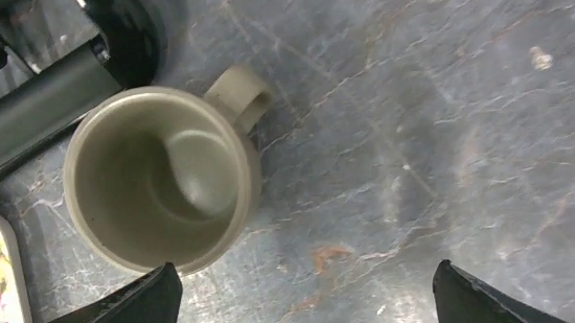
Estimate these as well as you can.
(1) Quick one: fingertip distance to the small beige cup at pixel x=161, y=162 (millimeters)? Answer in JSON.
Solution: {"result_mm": 91}
